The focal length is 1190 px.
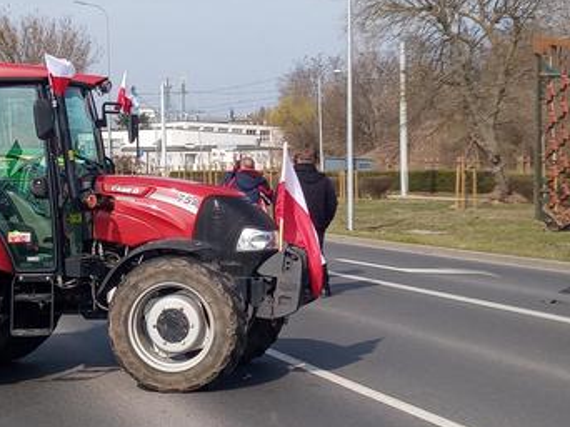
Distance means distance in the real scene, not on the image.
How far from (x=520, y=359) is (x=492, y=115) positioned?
34.5 m

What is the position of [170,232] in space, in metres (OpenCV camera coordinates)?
(-0.88, 0.15, 9.15)

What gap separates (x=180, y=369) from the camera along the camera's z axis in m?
8.74

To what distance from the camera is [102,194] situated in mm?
9233

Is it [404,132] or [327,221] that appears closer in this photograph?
[327,221]

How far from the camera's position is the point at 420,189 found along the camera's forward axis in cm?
6001

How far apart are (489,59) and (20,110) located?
36.3 m

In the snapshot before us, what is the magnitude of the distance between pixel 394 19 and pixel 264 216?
34998 mm

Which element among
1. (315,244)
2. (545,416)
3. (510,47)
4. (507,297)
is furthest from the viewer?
(510,47)

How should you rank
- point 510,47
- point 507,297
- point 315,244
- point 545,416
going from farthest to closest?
point 510,47 → point 507,297 → point 315,244 → point 545,416

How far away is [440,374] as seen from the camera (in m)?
9.61

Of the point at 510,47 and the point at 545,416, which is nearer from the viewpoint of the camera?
the point at 545,416

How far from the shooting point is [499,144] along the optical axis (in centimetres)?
4508

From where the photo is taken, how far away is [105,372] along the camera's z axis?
9791 millimetres

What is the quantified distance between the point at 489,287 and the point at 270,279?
806cm

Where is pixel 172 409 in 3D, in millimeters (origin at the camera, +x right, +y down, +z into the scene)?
(-786, 1364, 8313)

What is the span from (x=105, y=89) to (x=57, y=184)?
5.17ft

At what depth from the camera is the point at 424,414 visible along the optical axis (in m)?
8.09

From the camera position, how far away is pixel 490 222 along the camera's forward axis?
32.9 m

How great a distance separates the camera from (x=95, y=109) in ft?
32.8

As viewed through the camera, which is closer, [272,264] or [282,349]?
[272,264]

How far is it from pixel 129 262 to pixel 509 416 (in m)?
2.91

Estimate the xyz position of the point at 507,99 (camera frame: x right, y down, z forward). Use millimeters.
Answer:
(8184, -4215, 44175)
